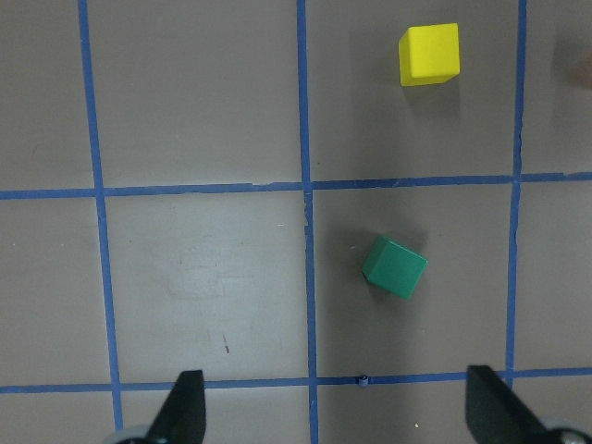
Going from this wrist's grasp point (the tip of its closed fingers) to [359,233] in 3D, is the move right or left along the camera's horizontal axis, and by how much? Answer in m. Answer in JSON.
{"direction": "right", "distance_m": 0.059}

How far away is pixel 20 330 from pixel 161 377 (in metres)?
0.177

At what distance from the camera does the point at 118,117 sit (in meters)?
0.482

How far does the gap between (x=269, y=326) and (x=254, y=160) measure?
19.8 cm

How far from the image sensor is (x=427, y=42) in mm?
428

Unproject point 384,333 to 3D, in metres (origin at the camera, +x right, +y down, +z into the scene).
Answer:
(0.103, 0.132, 0.515)

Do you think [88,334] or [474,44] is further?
[88,334]

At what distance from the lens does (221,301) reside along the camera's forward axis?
20.05 inches

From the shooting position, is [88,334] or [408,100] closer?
[408,100]

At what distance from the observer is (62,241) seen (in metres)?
0.499

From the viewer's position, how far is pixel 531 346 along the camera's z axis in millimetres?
519

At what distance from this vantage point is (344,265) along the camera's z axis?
0.505m

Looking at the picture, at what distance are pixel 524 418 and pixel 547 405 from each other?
51.6 cm

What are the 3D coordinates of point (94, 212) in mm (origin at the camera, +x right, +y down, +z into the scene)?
(-235, -13, 495)

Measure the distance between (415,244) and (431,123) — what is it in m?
0.140

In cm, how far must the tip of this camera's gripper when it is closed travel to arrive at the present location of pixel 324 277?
34.7

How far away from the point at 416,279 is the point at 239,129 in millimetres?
256

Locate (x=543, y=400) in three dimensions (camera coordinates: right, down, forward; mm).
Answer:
(302, 218, 527)

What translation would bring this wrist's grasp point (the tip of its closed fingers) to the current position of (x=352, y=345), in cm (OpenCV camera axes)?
(5.3, 8.9, 35.7)

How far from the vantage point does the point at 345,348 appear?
0.517m

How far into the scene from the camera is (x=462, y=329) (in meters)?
0.515

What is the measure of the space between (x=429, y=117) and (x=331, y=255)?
7.60 inches

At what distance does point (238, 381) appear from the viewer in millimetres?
522

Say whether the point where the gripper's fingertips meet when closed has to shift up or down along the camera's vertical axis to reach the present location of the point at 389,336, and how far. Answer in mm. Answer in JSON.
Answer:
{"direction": "down", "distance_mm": 78}
